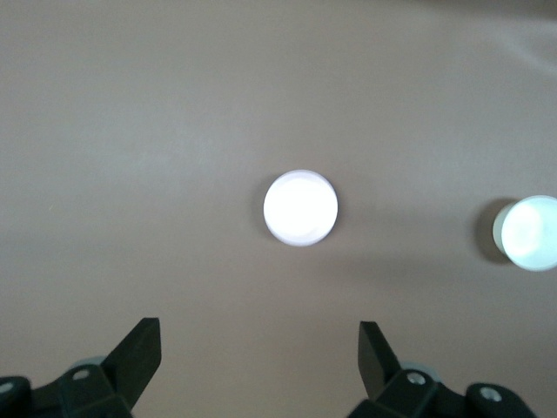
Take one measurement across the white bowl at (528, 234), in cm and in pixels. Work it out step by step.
Physical size ≈ 11.5 cm
Opposite edges: (524, 198), (524, 268)
Apparent size = 268 − 198 = 70 px
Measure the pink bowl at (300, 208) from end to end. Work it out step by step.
Physical size ≈ 12.6 cm
Opposite edges: (300, 170), (300, 246)
Apparent size = 246 − 170 = 76 px
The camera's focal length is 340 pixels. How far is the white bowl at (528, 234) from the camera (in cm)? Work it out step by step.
Distance = focal length × physical size ÷ apparent size = 340 × 11.5 ÷ 70 = 55.9 cm
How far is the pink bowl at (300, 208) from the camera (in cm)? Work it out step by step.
Distance = focal length × physical size ÷ apparent size = 340 × 12.6 ÷ 76 = 56.4 cm
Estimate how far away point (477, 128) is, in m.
0.575
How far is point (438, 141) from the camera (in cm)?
57.9
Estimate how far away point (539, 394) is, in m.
0.606
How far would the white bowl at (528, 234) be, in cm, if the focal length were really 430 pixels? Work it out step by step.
Distance = focal length × physical size ÷ apparent size = 430 × 11.5 ÷ 70 = 70.6 cm
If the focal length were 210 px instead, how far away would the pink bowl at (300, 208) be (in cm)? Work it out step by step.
Distance = focal length × physical size ÷ apparent size = 210 × 12.6 ÷ 76 = 34.8 cm
